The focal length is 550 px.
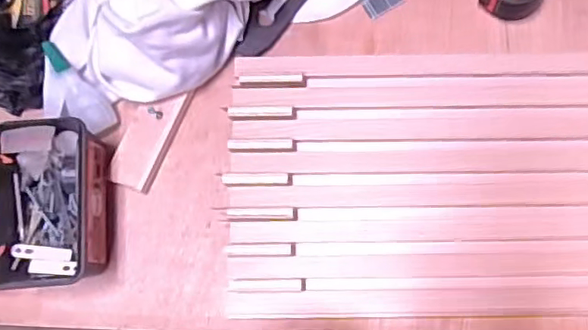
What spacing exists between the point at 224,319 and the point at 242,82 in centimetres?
22.4

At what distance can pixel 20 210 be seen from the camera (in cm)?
54.0

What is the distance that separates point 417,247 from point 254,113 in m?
0.20

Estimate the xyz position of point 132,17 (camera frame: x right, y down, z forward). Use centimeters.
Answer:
(-13.5, -12.9, 51.1)

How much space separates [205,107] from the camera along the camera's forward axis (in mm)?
574

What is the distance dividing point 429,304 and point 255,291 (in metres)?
0.16

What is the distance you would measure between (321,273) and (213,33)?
0.25 m

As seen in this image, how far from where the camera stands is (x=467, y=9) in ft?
1.82

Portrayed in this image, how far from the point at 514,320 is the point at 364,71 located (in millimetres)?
280

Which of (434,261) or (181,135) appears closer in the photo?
(434,261)

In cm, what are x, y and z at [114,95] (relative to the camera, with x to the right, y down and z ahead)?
(-17.1, -6.8, 57.8)

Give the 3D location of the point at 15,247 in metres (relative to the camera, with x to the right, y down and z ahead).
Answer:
(-0.236, 0.072, 0.526)

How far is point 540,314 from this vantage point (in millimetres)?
488

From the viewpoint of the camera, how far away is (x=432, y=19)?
1.837 ft

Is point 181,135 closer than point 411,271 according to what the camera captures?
No

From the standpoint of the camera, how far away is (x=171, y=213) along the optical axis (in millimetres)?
555

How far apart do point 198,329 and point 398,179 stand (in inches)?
9.10

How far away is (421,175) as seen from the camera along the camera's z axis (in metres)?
0.52

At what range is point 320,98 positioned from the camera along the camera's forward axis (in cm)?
54.3

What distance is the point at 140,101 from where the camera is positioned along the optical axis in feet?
1.85
